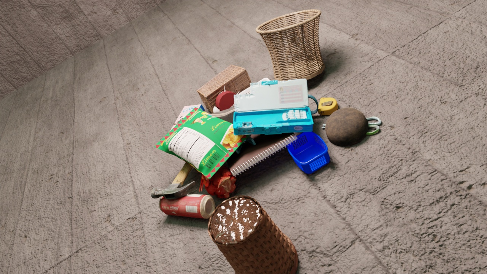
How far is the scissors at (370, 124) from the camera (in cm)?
102.5
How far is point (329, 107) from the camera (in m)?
1.095
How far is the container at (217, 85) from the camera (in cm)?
133.9
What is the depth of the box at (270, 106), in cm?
103.4
